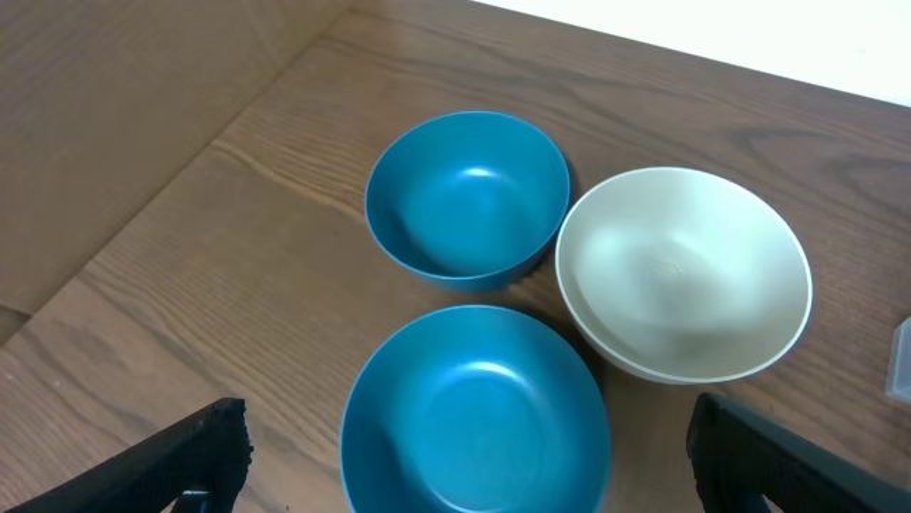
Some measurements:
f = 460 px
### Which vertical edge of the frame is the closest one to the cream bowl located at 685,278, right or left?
Right

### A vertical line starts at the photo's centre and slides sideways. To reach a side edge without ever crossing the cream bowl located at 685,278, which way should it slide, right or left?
Left

